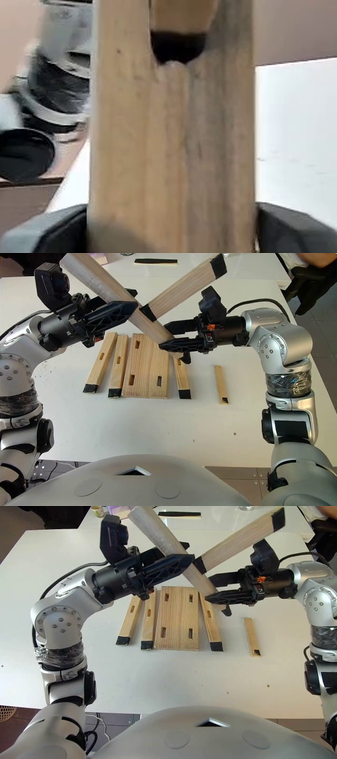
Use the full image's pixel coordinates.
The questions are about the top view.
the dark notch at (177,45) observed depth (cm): 9.5
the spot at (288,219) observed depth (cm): 7.8
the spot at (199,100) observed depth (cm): 9.2
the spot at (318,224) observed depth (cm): 7.4
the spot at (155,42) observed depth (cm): 9.5
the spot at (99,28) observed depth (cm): 10.0
